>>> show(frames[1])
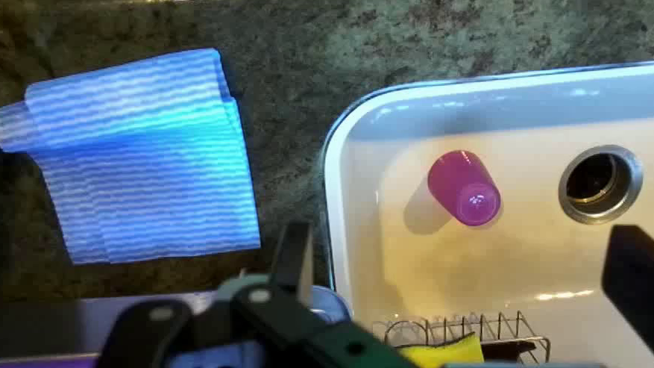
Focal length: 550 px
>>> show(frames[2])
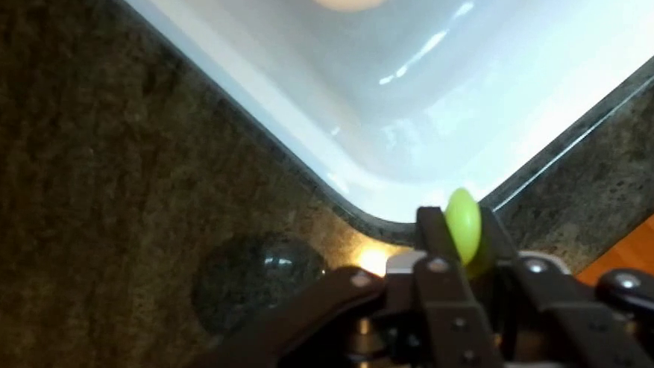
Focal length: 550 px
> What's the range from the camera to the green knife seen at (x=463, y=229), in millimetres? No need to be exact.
That's 152 millimetres.
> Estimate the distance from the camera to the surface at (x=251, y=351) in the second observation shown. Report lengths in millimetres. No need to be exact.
97 millimetres.
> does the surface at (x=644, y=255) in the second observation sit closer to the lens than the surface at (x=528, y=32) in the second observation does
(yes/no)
No
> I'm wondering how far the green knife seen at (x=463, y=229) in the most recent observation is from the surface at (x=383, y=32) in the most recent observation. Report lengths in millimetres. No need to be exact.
That's roughly 391 millimetres.
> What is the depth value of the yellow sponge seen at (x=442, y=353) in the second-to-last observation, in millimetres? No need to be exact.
I'd estimate 592 millimetres.
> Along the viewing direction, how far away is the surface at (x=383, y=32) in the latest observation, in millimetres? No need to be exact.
The depth is 510 millimetres.
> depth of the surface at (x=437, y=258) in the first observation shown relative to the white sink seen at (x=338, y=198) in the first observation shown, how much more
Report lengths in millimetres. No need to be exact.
Close to 260 millimetres.
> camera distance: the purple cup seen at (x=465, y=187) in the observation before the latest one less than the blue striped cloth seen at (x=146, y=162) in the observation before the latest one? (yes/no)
No
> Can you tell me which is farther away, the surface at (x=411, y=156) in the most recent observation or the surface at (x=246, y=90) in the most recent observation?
The surface at (x=411, y=156) in the most recent observation is the more distant one.
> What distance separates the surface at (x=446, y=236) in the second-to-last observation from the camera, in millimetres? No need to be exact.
Around 715 millimetres.
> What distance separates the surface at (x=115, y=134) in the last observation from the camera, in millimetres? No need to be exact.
It's roughly 326 millimetres from the lens.
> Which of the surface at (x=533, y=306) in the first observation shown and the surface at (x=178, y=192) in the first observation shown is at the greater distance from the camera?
The surface at (x=533, y=306) in the first observation shown lies farther out.
